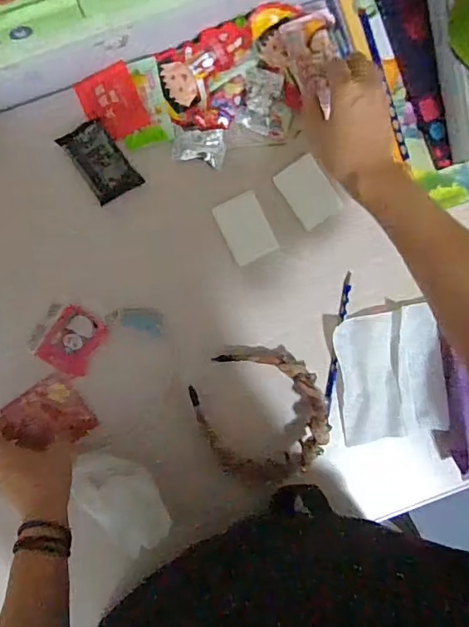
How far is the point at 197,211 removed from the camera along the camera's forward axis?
1.903ft

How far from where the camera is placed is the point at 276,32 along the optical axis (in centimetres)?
54.3

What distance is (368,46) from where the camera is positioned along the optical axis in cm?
55.7

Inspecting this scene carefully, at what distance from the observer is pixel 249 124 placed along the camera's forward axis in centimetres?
56.7

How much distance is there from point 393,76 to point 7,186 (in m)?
0.556

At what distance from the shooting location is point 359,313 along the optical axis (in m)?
0.606

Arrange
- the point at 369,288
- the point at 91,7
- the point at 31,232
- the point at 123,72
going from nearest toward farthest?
the point at 91,7
the point at 123,72
the point at 369,288
the point at 31,232

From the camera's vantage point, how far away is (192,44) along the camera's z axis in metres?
0.551

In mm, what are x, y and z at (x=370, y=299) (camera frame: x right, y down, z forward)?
(161, -15, 609)

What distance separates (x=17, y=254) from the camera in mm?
791

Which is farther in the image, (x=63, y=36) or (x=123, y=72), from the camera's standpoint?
(x=123, y=72)

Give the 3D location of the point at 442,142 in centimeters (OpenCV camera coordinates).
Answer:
(22.6, -18.5, 56.7)

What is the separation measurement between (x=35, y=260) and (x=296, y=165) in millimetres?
456

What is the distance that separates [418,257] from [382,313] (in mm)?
192

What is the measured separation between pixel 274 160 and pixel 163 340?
23.9cm

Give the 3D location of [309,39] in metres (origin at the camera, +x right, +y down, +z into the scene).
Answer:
(0.079, -0.288, 0.550)

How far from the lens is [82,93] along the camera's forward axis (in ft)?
1.800

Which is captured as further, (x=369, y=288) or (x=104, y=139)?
(x=369, y=288)

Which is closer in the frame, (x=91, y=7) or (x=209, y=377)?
(x=91, y=7)

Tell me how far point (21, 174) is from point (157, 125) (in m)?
0.323

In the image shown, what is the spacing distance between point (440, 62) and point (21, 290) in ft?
2.109

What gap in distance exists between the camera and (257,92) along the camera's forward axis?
552mm

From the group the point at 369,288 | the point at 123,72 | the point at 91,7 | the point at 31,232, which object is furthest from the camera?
the point at 31,232
